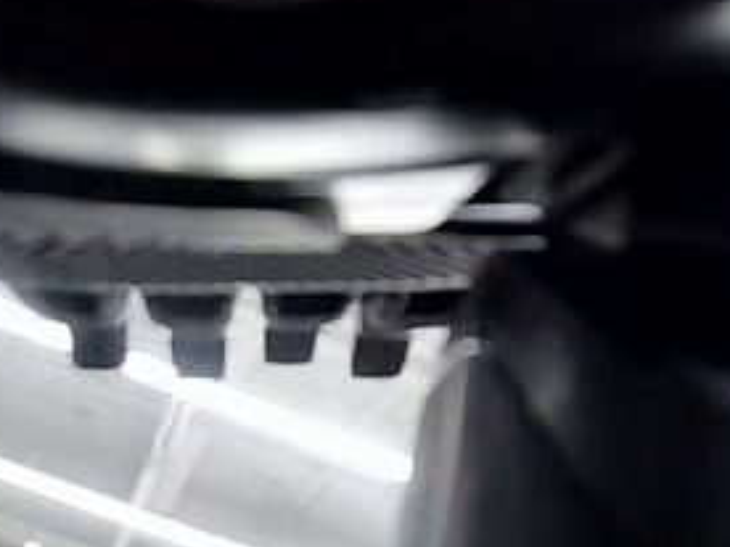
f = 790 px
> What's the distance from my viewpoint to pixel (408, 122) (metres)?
0.054 meters.
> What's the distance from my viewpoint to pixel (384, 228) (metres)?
0.064 meters.
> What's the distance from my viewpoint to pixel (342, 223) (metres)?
0.063 meters.
